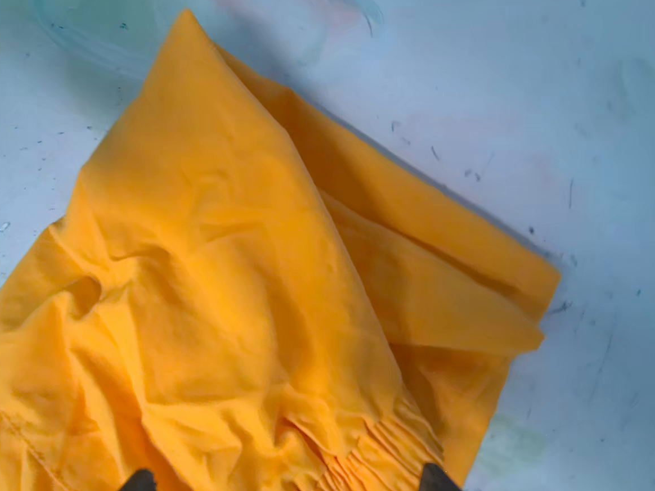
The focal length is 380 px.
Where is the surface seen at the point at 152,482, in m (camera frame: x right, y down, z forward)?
(-0.042, 0.053, 0.083)

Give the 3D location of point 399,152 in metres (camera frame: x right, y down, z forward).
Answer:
(0.043, -0.054, 0.252)

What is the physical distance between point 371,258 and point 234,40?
0.591ft

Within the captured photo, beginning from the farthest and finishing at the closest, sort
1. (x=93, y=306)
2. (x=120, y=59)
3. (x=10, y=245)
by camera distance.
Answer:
(x=120, y=59)
(x=10, y=245)
(x=93, y=306)

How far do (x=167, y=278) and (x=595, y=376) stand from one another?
227 millimetres

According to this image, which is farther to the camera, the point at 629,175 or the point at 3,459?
the point at 629,175

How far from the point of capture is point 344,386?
0.144 metres

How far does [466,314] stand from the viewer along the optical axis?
0.204 m

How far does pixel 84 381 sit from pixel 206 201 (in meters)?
0.099

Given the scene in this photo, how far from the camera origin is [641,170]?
0.246m

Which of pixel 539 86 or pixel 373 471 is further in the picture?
pixel 539 86

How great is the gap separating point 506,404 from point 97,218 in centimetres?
23.1

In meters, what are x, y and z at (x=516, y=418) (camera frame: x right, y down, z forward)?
(0.100, 0.088, 0.215)

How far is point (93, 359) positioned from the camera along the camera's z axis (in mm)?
167

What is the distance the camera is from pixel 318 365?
150mm

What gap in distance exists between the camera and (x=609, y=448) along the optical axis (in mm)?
212

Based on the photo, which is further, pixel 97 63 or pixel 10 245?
pixel 97 63

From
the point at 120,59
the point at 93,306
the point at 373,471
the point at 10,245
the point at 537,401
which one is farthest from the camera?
the point at 120,59

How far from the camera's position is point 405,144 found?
0.253 m

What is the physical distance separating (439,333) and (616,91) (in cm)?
18.2

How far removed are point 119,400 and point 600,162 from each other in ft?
0.949

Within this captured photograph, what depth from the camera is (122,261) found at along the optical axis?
166mm

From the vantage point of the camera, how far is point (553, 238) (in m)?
0.238
